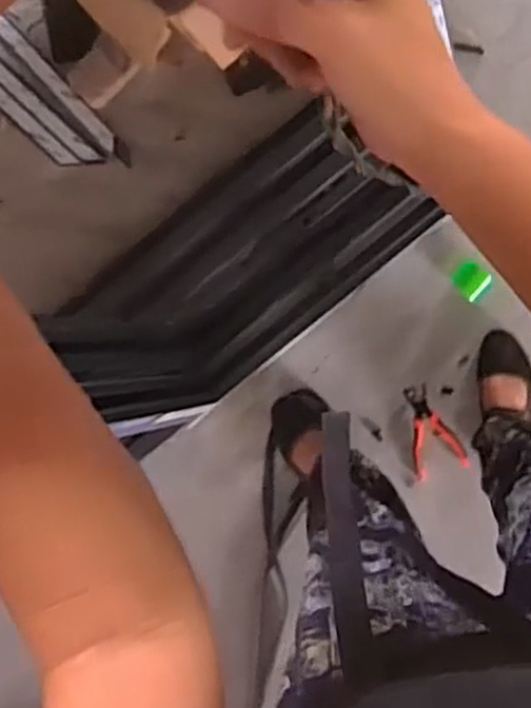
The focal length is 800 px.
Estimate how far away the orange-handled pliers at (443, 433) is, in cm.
143.9
